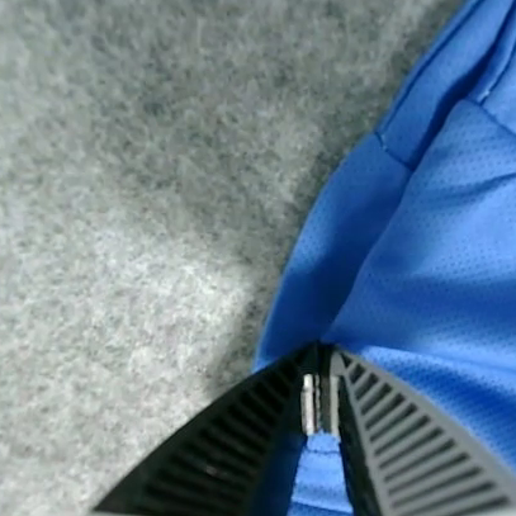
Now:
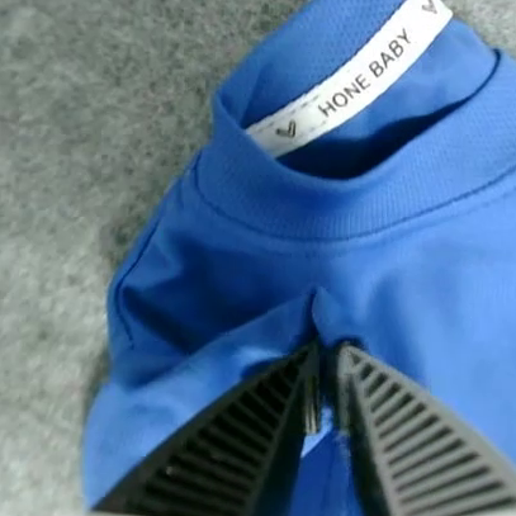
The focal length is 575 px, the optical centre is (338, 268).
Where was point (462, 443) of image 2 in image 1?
on the gripper
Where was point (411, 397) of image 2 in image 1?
on the gripper
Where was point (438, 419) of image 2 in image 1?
on the gripper
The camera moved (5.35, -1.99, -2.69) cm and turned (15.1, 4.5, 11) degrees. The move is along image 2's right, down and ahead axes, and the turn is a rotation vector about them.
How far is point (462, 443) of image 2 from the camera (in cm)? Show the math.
Match in image 1: it moves with the camera, so can't triangulate
Depth by eye ~ 9.4 cm
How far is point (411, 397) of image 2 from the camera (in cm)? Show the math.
Match in image 1: it moves with the camera, so can't triangulate
Depth by eye ~ 10.6 cm
